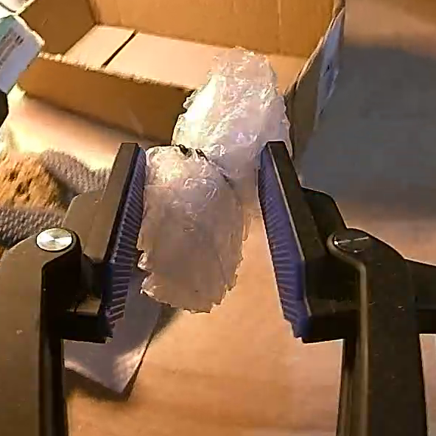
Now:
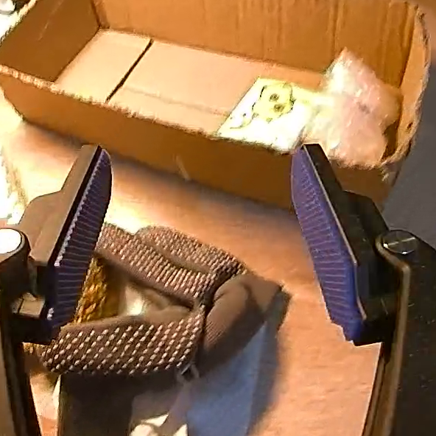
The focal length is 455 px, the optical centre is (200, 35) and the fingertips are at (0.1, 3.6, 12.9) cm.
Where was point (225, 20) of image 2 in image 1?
[191, 11]
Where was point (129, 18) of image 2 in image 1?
[118, 14]
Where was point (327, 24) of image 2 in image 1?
[270, 10]
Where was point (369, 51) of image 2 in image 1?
[307, 32]
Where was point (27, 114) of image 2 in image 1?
[28, 90]
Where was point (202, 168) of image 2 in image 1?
[153, 125]
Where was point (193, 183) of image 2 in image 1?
[145, 138]
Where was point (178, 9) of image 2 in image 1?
[155, 4]
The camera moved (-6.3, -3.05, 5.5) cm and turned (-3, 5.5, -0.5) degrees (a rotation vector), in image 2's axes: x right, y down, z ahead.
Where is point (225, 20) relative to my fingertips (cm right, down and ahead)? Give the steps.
In image 1: (191, 11)
Lens distortion: small
Without the rotation = (191, 11) rotated by (3, -5.5, 0.5) degrees = (147, -14)
Parallax in x = 147 − 225 = -78 px
Pixels from centre = 147 − 200 = -53 px
Depth = (focal length × move right − pixels from centre × move ahead) ÷ parallax = (455 × (-6.3) − (-53) × 5.5) ÷ (-78) = (-2866.5 − (-291.5)) ÷ (-78) = -2575 ÷ (-78) = 33.0 cm
Right of the camera = (x − centre x) × depth ÷ focal length = (225 − 200) × 33.0 ÷ 455 = 1.8 cm
Down from the camera = (y − centre y) × depth ÷ focal length = (20 − 35) × 33.0 ÷ 455 = -1.1 cm
Offset = (right, down, depth) − fingertips = (1.8, -1.1, 33.0) − (0.1, 3.6, 12.9) = (1.7, -4.7, 20.1) cm
If I closed now, would that point be between the fingertips? no
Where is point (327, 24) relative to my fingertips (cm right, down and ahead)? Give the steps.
In image 1: (270, 10)
Lens distortion: small
Without the rotation = (270, 10) rotated by (3, -5.5, 0.5) degrees = (226, -13)
Parallax in x = 226 − 327 = -101 px
Pixels from centre = 226 − 200 = 26 px
Depth = (focal length × move right − pixels from centre × move ahead) ÷ parallax = (455 × (-6.3) − 26 × 5.5) ÷ (-101) = (-2866.5 − 143) ÷ (-101) = -3009.5 ÷ (-101) = 29.8 cm
Right of the camera ≈ 8.6 cm
Down from the camera ≈ -0.7 cm
Offset = (right, down, depth) − fingertips = (8.6, -0.7, 29.8) − (0.1, 3.6, 12.9) = (8.5, -4.3, 16.9) cm
If I closed now, would that point be between the fingertips? no
